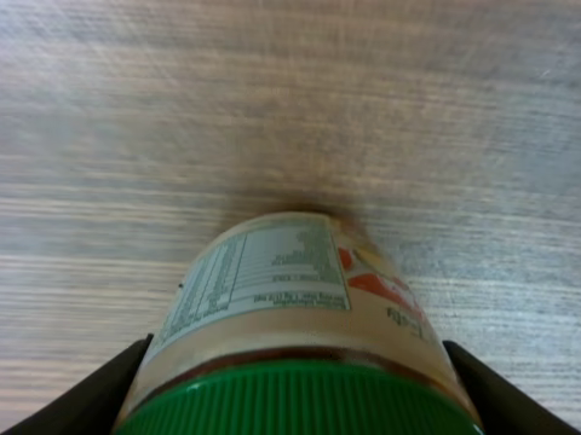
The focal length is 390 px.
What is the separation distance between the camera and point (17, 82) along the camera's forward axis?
104 mm

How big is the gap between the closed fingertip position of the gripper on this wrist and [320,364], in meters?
0.040

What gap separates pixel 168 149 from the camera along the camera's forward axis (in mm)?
112

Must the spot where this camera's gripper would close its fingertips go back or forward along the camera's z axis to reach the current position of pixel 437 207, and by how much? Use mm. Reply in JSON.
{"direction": "forward", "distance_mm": 26}

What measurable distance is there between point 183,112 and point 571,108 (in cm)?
10.8

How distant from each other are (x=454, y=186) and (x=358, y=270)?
53 millimetres

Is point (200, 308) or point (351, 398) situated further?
point (200, 308)

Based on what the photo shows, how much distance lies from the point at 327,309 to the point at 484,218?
7.9 centimetres

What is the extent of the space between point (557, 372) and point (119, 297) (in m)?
0.169

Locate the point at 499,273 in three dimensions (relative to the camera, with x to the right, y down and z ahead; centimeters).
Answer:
(7.1, 1.9, 13.1)

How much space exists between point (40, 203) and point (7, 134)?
0.84 inches

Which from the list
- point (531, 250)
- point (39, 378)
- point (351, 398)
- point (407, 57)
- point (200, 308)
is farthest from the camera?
point (39, 378)

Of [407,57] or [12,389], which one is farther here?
[12,389]

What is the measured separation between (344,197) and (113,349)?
0.102 metres

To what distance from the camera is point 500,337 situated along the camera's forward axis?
144 millimetres

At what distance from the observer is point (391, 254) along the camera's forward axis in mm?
128

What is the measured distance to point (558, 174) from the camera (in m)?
0.116

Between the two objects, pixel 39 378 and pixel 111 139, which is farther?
pixel 39 378

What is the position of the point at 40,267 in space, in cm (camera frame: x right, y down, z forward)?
(-8.2, 1.6, 12.9)

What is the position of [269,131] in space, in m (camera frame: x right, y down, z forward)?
(-0.006, -0.024, 0.110)

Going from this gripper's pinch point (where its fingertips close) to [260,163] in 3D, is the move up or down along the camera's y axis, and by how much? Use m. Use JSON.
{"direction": "up", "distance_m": 0.050}

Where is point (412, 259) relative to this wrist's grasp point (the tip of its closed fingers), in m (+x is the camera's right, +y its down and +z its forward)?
(0.038, -0.021, 0.034)

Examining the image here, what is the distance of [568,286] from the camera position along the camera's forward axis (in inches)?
5.27

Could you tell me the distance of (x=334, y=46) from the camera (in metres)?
0.101

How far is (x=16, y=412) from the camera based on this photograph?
16.0 cm

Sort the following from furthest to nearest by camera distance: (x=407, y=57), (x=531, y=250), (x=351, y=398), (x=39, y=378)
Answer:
1. (x=39, y=378)
2. (x=531, y=250)
3. (x=407, y=57)
4. (x=351, y=398)

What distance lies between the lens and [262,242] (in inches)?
3.66
